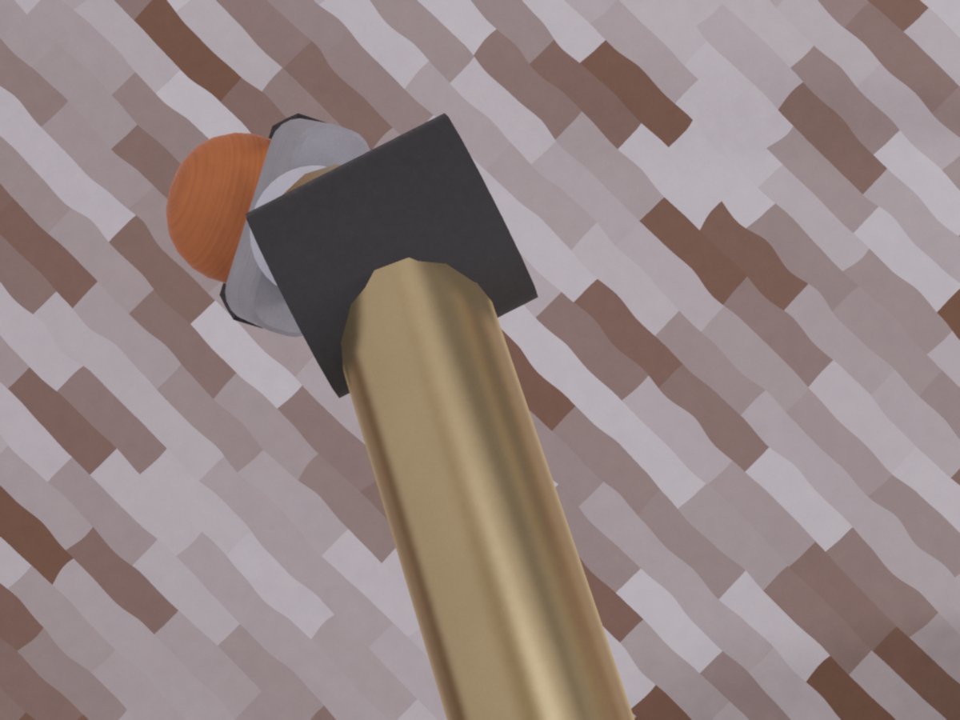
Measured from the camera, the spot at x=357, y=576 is 1.5 m away.
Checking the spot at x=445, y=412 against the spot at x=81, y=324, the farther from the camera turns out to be the spot at x=81, y=324.
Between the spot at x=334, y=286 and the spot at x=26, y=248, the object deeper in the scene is the spot at x=26, y=248.
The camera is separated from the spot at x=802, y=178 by 1.5 m.
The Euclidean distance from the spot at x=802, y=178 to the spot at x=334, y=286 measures 0.5 m.
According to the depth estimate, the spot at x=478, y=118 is 1.5 m from the camera.
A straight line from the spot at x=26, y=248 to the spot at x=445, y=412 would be 0.5 m long.
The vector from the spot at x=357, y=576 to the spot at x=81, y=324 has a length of 0.2 m.
